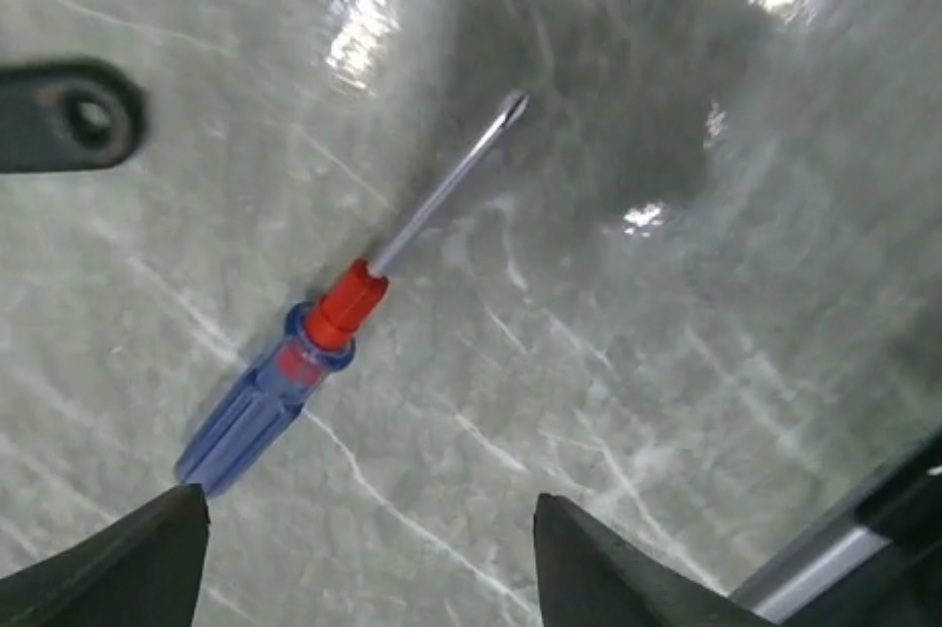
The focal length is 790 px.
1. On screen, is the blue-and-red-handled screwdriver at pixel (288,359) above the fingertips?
yes
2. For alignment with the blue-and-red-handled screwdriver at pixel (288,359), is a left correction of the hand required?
yes
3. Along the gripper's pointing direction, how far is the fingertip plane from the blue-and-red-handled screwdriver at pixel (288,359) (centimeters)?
6.6cm
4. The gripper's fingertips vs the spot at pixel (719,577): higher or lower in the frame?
higher
